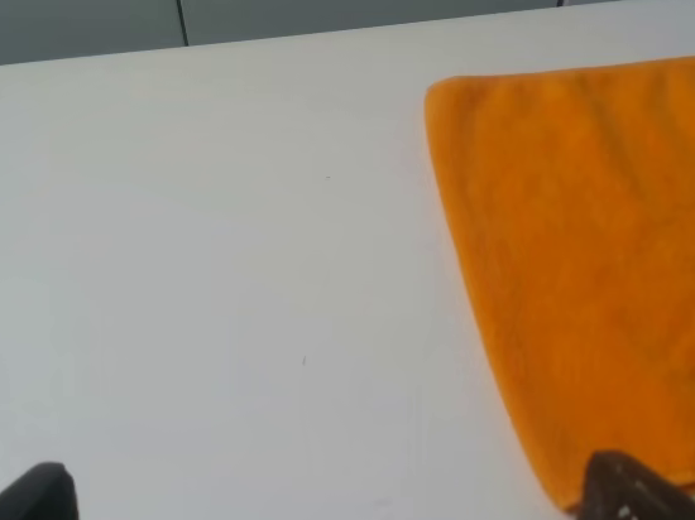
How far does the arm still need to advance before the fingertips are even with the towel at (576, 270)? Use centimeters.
34.0

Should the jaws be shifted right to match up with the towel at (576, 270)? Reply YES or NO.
YES

